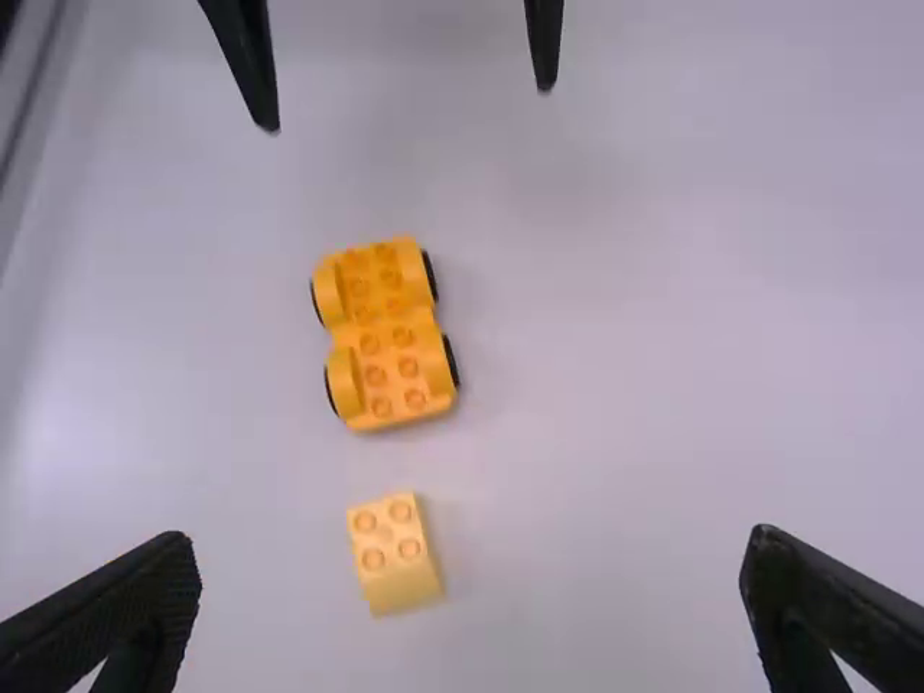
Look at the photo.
Question: From fingertips to the block near <393, 555>, what's the distance?
Answer: approximately 0.157 metres

